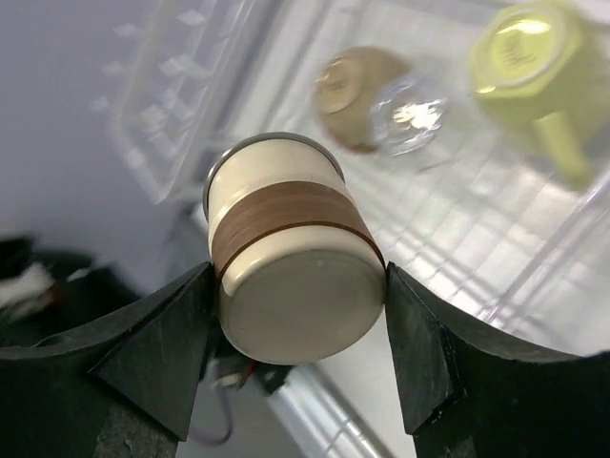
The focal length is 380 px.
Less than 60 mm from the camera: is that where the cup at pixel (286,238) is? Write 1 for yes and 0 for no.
0
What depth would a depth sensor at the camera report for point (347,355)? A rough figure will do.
467 mm
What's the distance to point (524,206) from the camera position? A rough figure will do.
353 mm
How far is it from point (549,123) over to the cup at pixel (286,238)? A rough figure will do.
204 mm
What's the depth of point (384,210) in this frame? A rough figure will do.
451 mm
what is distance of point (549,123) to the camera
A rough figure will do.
234 mm
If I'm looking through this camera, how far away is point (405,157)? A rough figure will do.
438 mm
